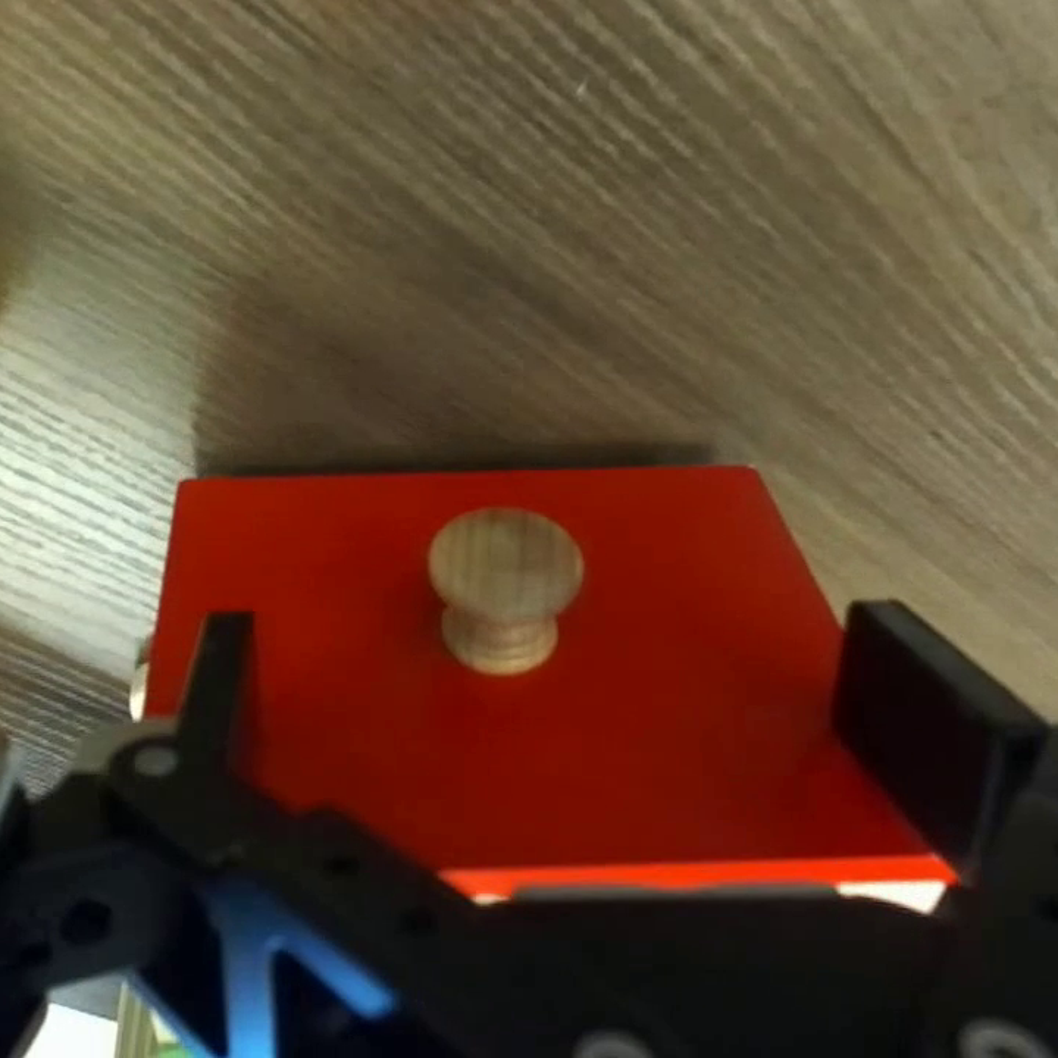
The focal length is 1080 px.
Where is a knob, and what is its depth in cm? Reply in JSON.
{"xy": [506, 581], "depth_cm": 16.6}
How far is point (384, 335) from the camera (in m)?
0.210
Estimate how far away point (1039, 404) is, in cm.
22.3
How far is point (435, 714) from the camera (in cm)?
16.6
